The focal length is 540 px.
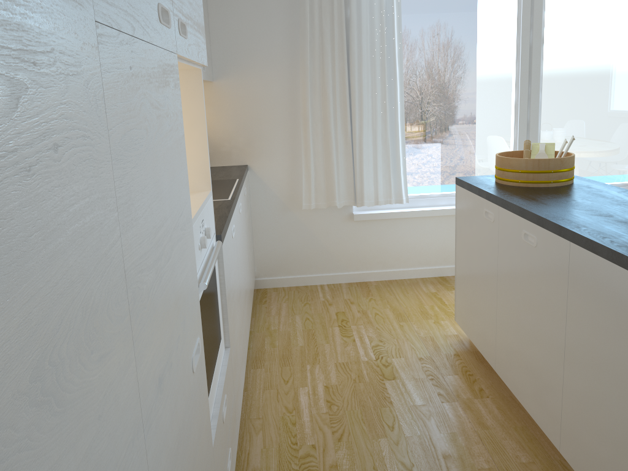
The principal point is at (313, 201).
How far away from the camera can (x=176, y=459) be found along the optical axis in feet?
3.38

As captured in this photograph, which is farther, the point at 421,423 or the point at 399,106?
the point at 399,106

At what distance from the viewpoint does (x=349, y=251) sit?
4.13m

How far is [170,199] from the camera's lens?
1107mm

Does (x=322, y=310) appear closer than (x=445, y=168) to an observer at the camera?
Yes

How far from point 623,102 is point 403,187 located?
1834 mm

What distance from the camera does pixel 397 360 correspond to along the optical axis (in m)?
2.94

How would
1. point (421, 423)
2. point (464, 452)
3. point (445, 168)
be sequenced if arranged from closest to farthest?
point (464, 452), point (421, 423), point (445, 168)

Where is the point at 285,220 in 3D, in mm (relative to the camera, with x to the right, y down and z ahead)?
(-213, 143, 4051)

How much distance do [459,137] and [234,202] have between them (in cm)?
215

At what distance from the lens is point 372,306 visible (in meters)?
3.69

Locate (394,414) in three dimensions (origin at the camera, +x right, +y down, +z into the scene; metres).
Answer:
(0.36, 0.97, 2.46)

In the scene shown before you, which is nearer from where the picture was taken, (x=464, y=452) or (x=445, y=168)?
(x=464, y=452)

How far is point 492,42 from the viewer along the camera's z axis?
3.99 metres

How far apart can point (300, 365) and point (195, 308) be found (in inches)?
68.2

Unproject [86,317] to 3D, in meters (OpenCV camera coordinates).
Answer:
(-0.25, 0.13, 0.61)

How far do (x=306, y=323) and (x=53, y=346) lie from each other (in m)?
3.03

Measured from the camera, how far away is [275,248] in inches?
161

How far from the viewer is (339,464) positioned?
2.15m

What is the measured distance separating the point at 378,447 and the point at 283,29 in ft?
8.99

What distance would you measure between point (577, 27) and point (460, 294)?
235 centimetres

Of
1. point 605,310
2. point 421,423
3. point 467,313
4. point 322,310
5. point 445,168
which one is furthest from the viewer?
point 445,168

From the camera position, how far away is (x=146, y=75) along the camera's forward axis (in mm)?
960
